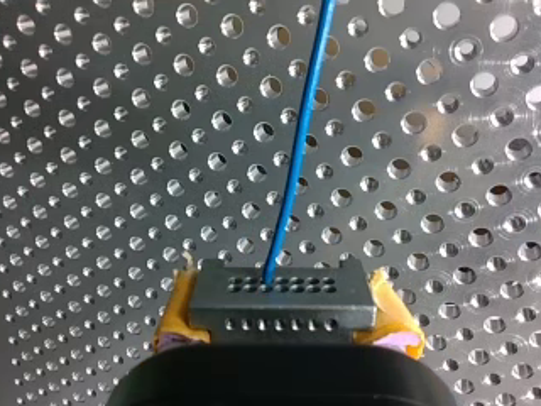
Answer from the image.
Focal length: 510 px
measured depth of the black connector at 283,295: 11.7 centimetres
the perforated worktop at 487,195 depth value: 20.7 centimetres
the spot at 338,192 distance from viewpoint: 22.9 centimetres
direct distance the spot at 215,269–the perforated worktop at 487,195: 12.9 centimetres
the spot at 247,124 depth: 22.6 centimetres
greater camera distance (the spot at 384,38, the spot at 215,269): The spot at 384,38
nearer item, the spot at 411,58 vs the spot at 229,242: The spot at 411,58
